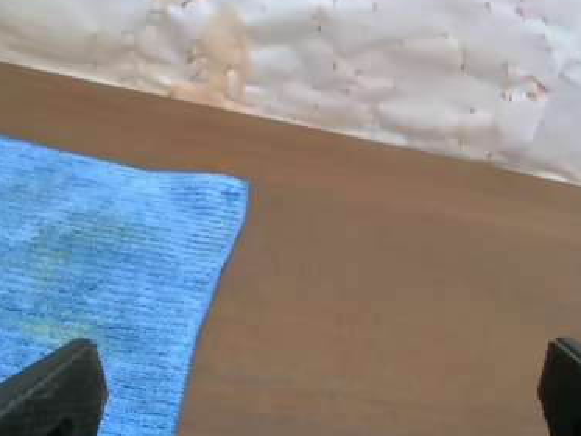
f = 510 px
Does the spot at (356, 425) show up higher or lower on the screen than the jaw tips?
Lower
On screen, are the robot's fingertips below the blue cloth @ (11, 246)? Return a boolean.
True
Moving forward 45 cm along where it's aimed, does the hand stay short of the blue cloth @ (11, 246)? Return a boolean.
False
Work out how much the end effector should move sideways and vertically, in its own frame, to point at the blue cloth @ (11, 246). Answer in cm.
22 cm left; 12 cm down
